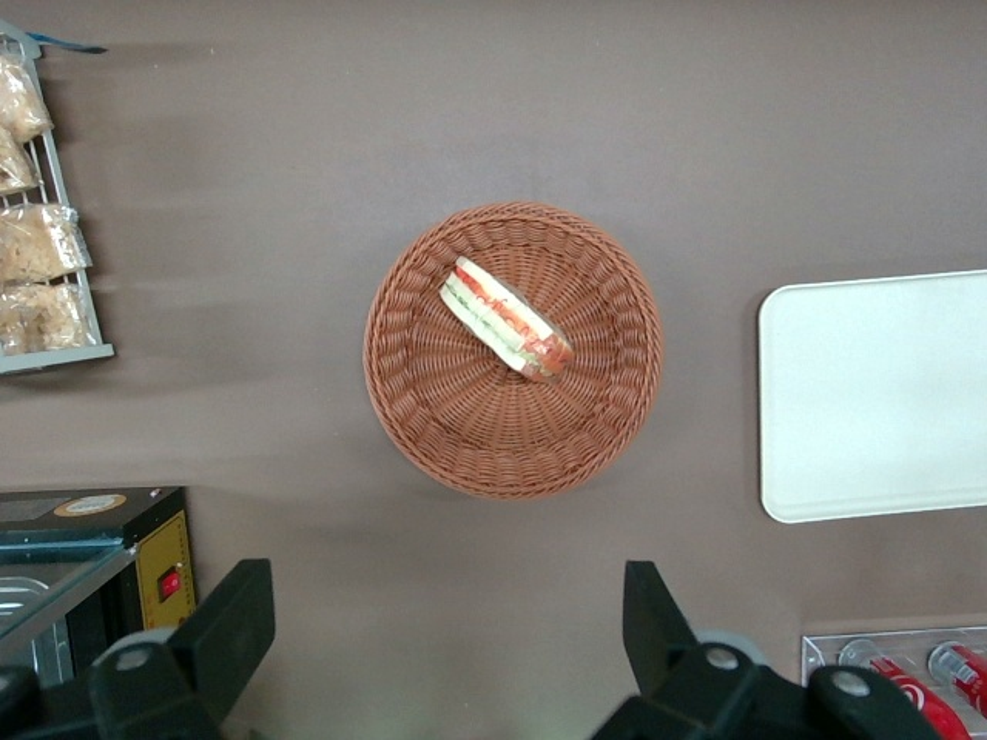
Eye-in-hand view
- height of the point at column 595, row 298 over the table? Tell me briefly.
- It's 0.7 inches up.
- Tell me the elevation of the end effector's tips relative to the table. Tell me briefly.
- I'd estimate 19.1 inches.
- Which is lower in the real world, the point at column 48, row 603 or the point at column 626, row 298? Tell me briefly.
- It's the point at column 626, row 298.
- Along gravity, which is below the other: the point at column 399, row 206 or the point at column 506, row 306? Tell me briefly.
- The point at column 399, row 206 is lower.
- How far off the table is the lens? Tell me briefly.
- It's 25.2 inches up.
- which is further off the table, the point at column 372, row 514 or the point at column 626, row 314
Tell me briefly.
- It's the point at column 626, row 314.
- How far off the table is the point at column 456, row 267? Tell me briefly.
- It's 1.5 inches up.
